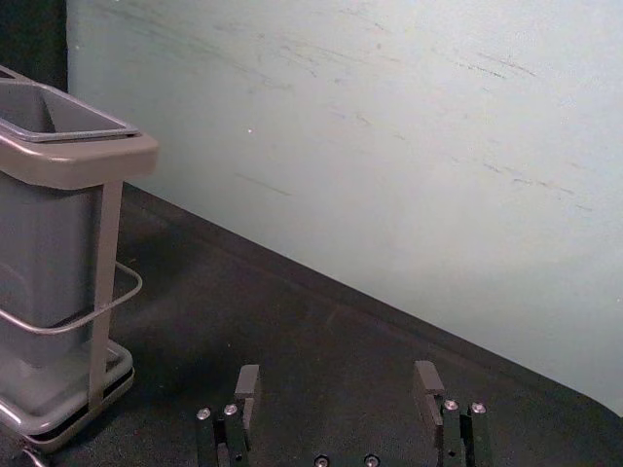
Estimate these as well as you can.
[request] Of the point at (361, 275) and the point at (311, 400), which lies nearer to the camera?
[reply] point at (311, 400)
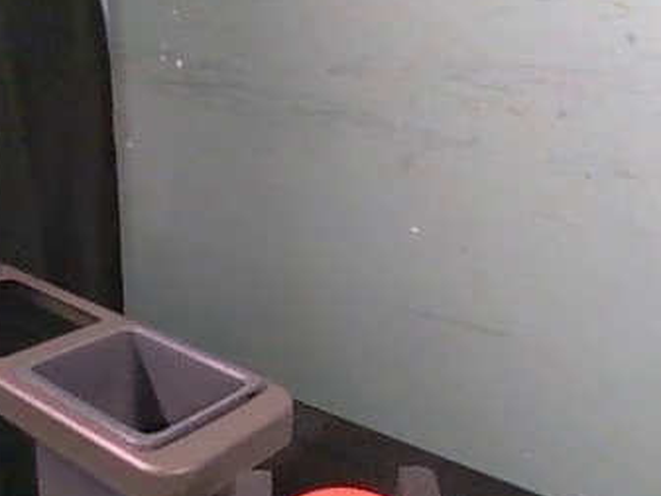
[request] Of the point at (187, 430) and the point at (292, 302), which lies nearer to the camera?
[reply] point at (187, 430)
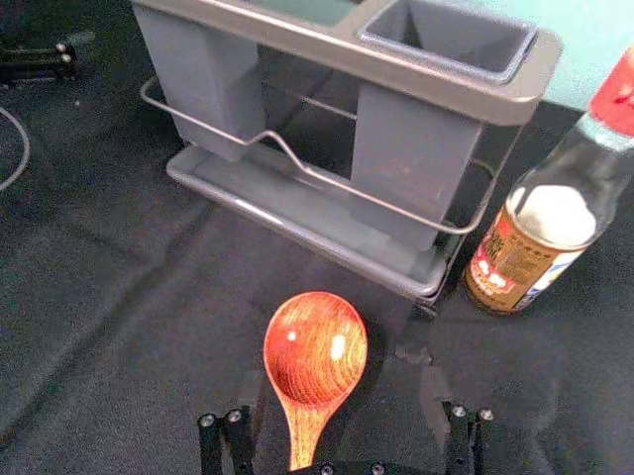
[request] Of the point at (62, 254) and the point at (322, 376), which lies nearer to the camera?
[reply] point at (322, 376)
